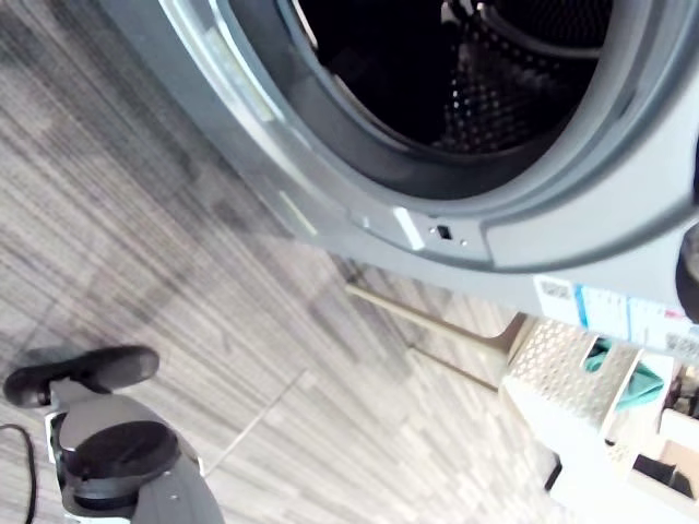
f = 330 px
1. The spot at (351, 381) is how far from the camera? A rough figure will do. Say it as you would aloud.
eight hundred seventy-one millimetres
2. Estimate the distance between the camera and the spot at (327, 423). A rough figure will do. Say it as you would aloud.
eight hundred forty-five millimetres
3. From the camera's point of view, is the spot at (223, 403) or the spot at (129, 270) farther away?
the spot at (223, 403)
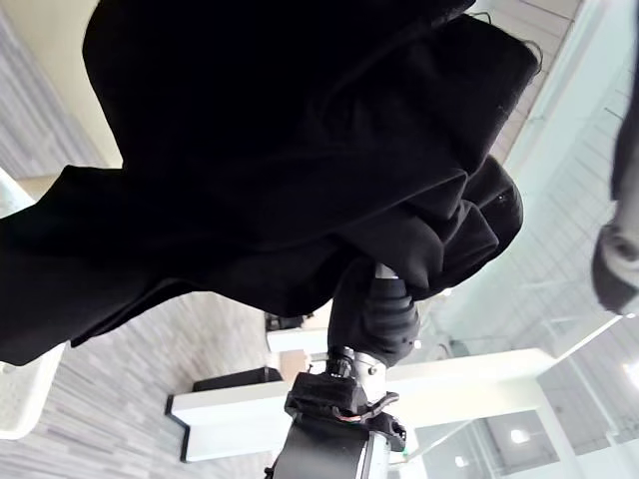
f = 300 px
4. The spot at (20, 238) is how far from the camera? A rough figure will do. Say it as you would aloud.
one hundred seventy-five millimetres
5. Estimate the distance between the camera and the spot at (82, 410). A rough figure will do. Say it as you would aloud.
one thousand two hundred seventy-seven millimetres
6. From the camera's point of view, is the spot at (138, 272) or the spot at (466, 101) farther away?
the spot at (138, 272)
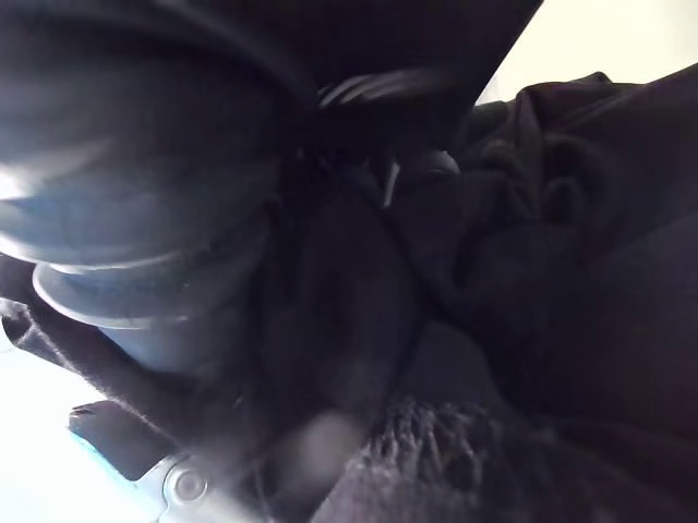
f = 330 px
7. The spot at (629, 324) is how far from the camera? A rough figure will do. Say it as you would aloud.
seventy millimetres
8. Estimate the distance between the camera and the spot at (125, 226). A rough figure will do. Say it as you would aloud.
forty-eight millimetres
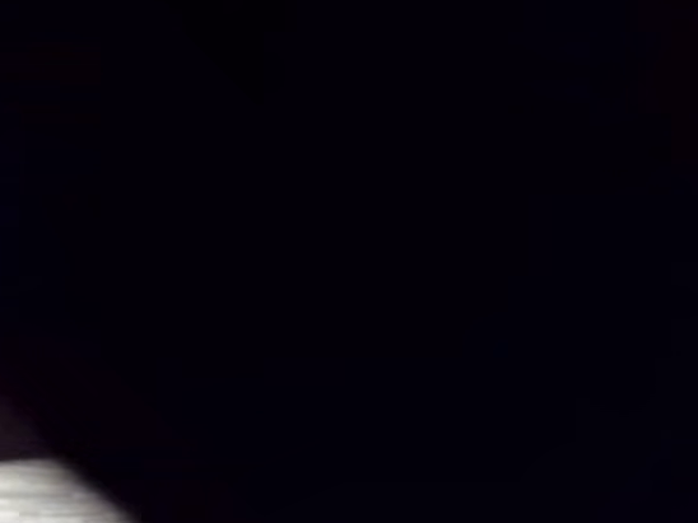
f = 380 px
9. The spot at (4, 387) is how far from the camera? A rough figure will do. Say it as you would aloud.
eighty-three millimetres
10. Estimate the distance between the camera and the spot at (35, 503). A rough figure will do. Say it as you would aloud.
seventy-seven millimetres
